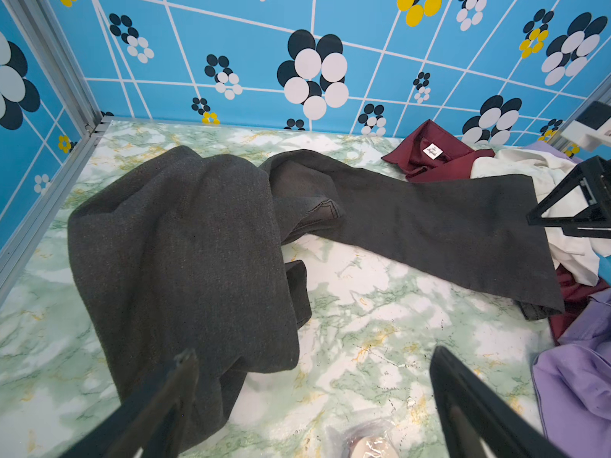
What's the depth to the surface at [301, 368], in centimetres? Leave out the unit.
31.9
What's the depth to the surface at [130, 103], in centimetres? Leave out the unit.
52.8
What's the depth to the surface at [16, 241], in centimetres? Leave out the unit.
38.6
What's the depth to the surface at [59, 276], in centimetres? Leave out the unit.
33.3
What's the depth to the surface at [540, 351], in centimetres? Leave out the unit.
37.7
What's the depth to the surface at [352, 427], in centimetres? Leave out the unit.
29.5
